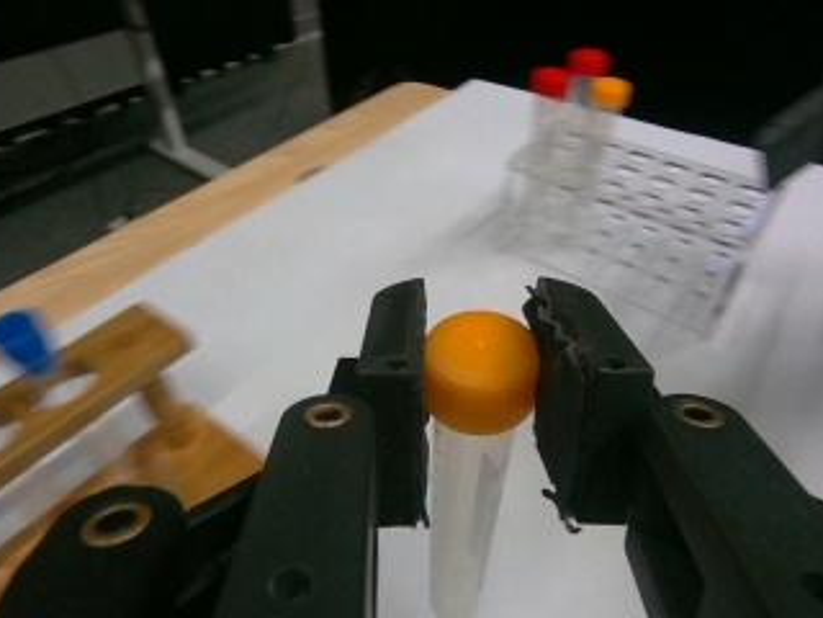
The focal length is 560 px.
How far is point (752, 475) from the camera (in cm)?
6.1
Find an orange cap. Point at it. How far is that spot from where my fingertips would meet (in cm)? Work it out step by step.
Where the fingertips would meet: at (478, 342), depth ≈ 11.2 cm
Orange cap: at (482, 364), depth ≈ 9.1 cm
Forward = object depth - fingertip depth = 9.1 - 11.2 = -2.1 cm
Right of the fingertips ≈ -0.1 cm
Down from the fingertips ≈ 0.2 cm
Total distance = √(forward² + right² + down²) = √((-2.1)² + (-0.1)² + 0.2²) = 2.1 cm
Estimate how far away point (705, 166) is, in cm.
36.3
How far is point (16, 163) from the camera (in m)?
1.722
